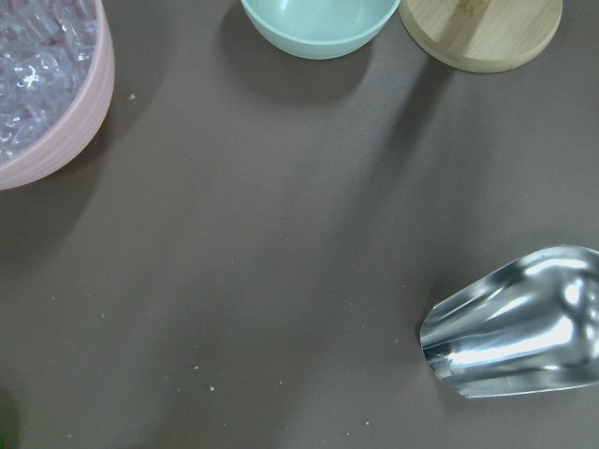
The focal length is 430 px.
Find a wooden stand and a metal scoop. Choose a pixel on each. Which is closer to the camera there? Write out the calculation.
Wooden stand: at (485, 36), depth ≈ 37.9 cm
Metal scoop: at (518, 332), depth ≈ 32.0 cm
Depths: 32.0 < 37.9
Answer: metal scoop
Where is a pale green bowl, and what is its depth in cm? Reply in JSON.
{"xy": [309, 28], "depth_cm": 38.0}
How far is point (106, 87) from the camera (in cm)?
29.9
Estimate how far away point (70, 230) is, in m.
0.35
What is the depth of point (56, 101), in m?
0.30
